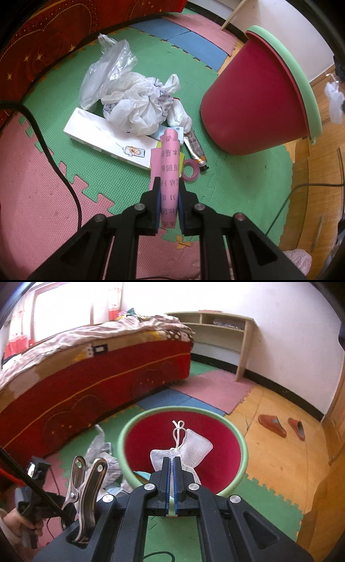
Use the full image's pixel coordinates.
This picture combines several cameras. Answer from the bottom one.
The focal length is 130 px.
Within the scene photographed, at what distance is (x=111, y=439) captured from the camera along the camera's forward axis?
58.8 centimetres

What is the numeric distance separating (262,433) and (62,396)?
43.40 inches

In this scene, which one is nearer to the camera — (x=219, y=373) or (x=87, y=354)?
(x=87, y=354)

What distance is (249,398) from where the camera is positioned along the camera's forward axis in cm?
103.1

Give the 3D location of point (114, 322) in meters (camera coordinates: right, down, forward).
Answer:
(-0.337, -0.603, 0.539)

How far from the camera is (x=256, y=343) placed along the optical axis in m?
1.181

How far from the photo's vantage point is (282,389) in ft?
3.979

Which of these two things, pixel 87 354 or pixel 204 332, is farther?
pixel 204 332

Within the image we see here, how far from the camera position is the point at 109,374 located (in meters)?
0.591

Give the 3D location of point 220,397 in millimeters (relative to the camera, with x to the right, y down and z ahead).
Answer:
(372, -226, 971)

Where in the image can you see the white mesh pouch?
(190, 448)

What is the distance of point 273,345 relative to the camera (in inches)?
40.68

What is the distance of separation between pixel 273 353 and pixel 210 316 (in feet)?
2.955

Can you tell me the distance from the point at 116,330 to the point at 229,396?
0.934 m

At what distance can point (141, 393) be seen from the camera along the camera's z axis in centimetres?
82.3

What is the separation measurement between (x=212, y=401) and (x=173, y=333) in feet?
1.852

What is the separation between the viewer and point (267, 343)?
107.7 cm

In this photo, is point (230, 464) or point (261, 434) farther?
point (261, 434)
